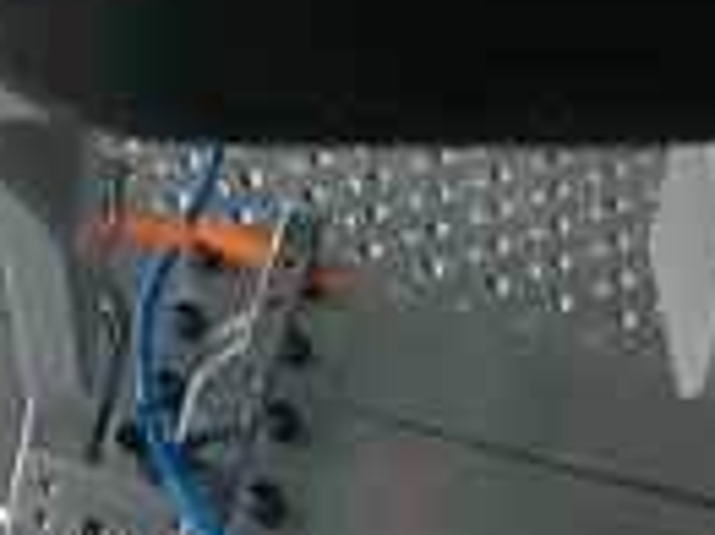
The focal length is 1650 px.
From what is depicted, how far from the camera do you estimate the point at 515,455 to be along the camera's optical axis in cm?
44.5

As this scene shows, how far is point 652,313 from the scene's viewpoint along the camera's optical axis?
0.509 metres

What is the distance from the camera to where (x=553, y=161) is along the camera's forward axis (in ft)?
1.855

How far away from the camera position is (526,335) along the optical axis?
485 millimetres

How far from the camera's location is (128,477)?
0.761 ft

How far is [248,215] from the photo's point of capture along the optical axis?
496 millimetres

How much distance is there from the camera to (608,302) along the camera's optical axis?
0.509 metres

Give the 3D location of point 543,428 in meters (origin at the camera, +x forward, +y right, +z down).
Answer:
(0.456, 0.050, 0.044)

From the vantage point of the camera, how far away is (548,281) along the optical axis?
20.03 inches

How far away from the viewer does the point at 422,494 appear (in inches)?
16.65
